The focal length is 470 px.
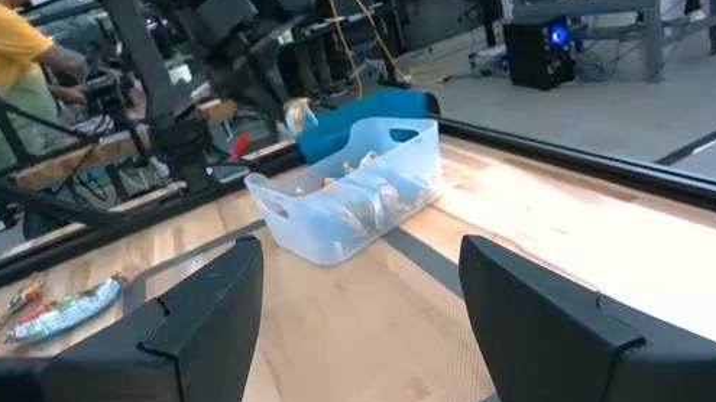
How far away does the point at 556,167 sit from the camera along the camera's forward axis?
1.721ft

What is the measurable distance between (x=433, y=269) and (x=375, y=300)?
0.191 ft

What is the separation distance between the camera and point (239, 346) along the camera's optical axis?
0.279ft

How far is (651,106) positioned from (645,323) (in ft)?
10.18

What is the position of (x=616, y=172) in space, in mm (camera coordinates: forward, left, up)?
(462, -246, 27)

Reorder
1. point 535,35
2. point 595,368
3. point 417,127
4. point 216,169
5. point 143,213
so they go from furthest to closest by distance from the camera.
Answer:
point 535,35 → point 216,169 → point 143,213 → point 417,127 → point 595,368

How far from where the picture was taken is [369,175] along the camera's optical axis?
46.2 cm

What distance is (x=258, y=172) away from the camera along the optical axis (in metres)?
0.76

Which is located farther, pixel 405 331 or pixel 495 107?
pixel 495 107

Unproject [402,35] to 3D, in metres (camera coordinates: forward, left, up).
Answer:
(5.368, -0.510, 1.905)

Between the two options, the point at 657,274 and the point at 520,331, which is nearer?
the point at 520,331

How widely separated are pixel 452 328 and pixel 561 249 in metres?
0.12

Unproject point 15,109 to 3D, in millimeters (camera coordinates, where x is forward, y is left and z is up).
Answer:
(1589, 1232, 329)

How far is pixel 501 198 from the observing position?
1.629 feet

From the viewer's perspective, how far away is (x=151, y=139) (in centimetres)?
68.4

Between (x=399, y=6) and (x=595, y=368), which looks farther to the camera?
(x=399, y=6)

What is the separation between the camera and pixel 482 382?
11.75 inches

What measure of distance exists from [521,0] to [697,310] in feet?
12.48

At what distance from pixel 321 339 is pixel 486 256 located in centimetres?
29.9

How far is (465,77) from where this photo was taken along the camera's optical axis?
4.37 meters

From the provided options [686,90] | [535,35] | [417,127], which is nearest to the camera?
[417,127]

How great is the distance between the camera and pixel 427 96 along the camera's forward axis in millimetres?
764
